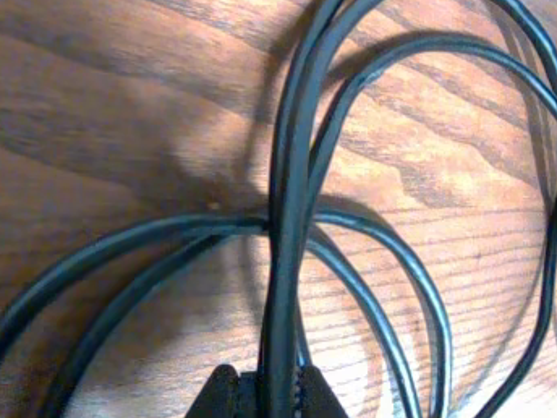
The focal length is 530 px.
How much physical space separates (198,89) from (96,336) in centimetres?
5.0

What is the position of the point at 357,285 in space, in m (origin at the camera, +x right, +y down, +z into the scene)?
(0.020, 0.020, 0.135)

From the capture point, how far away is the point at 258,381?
89 millimetres

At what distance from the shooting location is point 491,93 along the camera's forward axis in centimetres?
17.7

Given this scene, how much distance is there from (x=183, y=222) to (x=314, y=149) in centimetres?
3.7

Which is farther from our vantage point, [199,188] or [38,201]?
[199,188]

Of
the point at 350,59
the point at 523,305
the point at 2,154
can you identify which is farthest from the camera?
the point at 523,305

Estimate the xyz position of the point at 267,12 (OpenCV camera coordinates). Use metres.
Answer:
(-0.002, -0.042, 0.112)

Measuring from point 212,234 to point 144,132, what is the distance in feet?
0.080

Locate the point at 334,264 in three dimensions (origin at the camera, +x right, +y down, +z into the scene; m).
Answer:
(0.014, 0.014, 0.130)

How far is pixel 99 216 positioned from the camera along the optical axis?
0.305ft

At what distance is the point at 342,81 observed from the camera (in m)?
0.129

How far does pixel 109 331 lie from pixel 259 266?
3.7 centimetres

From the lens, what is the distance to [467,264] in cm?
17.9

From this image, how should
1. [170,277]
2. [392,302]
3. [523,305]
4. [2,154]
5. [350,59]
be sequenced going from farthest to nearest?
[523,305] > [392,302] > [350,59] > [170,277] > [2,154]

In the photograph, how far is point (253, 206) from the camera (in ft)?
0.379

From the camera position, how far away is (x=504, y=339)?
0.669 feet

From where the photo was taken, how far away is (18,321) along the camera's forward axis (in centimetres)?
8.4

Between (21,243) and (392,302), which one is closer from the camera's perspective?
(21,243)

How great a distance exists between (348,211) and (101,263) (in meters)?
0.064

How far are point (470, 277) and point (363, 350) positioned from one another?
0.056m

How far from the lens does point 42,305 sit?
0.087m

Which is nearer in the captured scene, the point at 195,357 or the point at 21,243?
the point at 21,243
